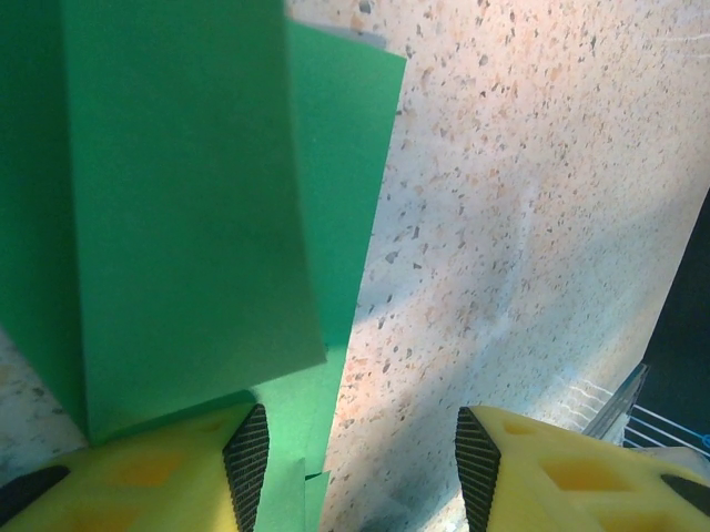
In the real scene, the surface at x=341, y=272 and the layered paper at x=178, y=200 are separated by 41 mm, point to point.
Measured from the camera, the farther of the surface at x=340, y=411 and the surface at x=354, y=132 is the surface at x=340, y=411.
In this image, the depth of the layered paper at x=178, y=200 is roughly 66 mm.
